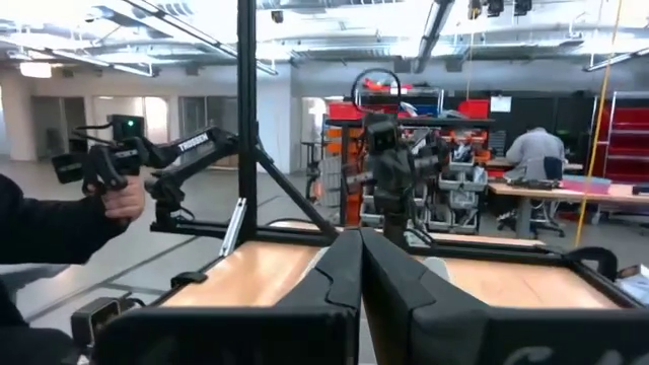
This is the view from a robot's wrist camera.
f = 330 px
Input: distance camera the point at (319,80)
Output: ~4.750m
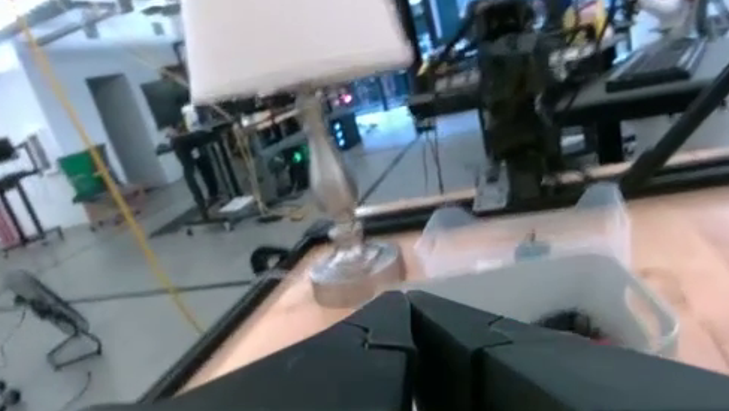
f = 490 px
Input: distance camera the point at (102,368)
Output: ~2.574m
